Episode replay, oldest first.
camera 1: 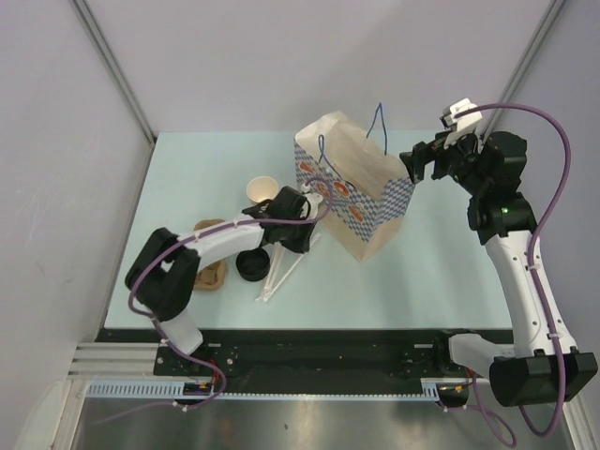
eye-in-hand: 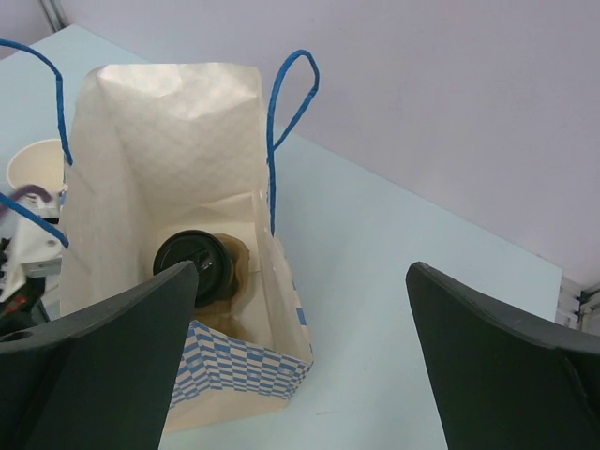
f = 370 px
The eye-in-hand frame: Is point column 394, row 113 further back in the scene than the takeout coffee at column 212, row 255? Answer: Yep
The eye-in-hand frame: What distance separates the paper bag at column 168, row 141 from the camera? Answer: 15.8 in
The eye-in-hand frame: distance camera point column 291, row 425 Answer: 16.9 in
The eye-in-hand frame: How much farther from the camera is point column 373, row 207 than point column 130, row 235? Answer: 9.7 in
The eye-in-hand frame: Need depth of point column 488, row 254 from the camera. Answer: 23.8 in
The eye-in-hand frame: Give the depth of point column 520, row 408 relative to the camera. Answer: 2.8 in
